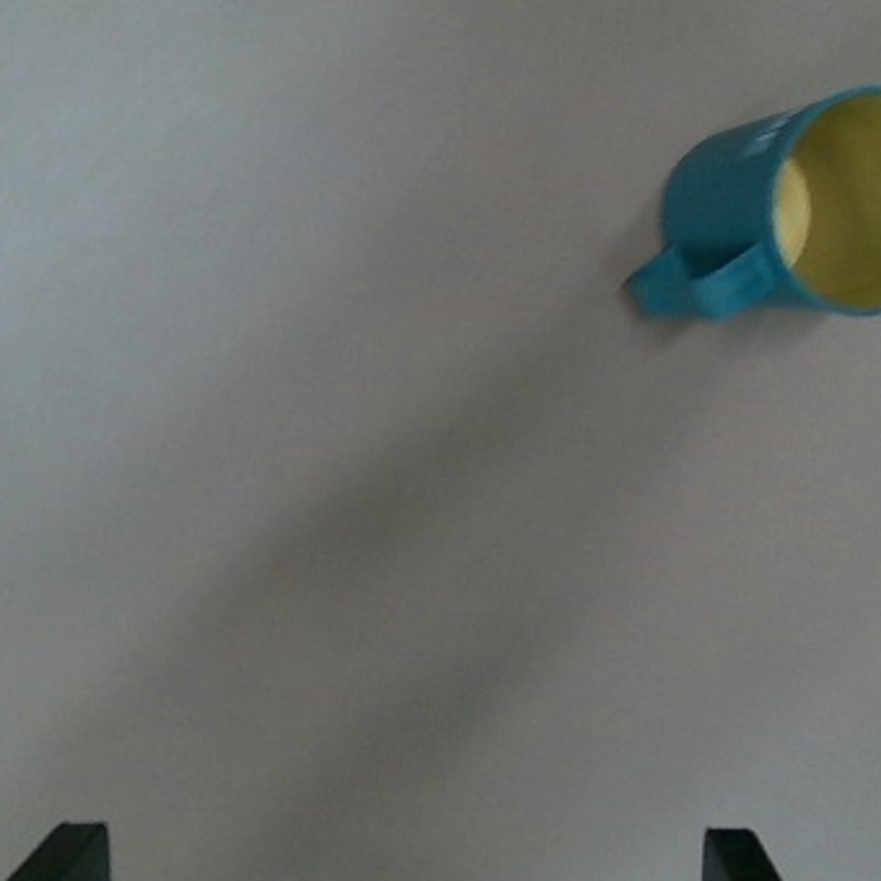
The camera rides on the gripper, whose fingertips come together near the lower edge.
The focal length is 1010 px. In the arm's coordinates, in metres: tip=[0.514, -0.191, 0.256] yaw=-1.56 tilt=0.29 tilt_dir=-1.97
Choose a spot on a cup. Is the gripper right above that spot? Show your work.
Cup: pixel (822, 203)
Spot straight below the gripper: (276, 498)
Offset right in the picture ≈ 0.236 m
Offset up in the picture ≈ 0.116 m
Picture right, in the arm's axes = (cos(yaw), sin(yaw)) = (cos(-1.56), sin(-1.56)) = (0.011, -1.000)
Picture up, in the arm's axes = (-sin(yaw), cos(yaw)) = (1.000, 0.011)
Move = offset right · picture right + offset up · picture up = 0.236 · (0.011, -1.000) + 0.116 · (1.000, 0.011) = (0.119, -0.235) m
Goal = tip + move = (0.514, -0.191) + (0.119, -0.235) = (0.633, -0.426) m
Distance to move = √(0.119² + (-0.235)²) = 0.263 m
Lined up (within 0.02 m)? 0.263 ≥ 0.02, so no
